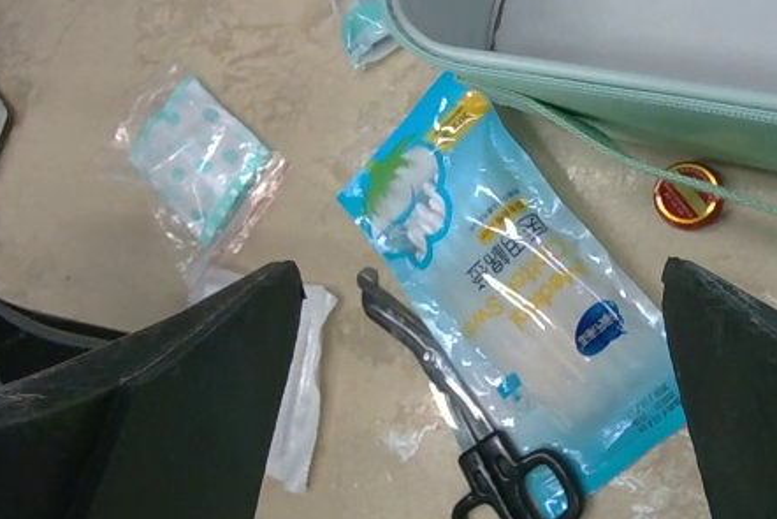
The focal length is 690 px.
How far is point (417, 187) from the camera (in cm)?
31.1
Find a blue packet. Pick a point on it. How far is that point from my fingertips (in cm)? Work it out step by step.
Where the fingertips would meet: at (476, 277), depth ≈ 14.9 cm
Blue packet: at (552, 336), depth ≈ 27.3 cm
Ahead = object depth - fingertip depth = 27.3 - 14.9 = 12.4 cm
Right of the fingertips ≈ 2.9 cm
Down from the fingertips ≈ 3.9 cm
Total distance = sqrt(ahead^2 + right^2 + down^2) = sqrt(12.4^2 + 2.9^2 + 3.9^2) = 13.3 cm
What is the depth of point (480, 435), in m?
0.294
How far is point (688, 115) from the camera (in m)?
0.199
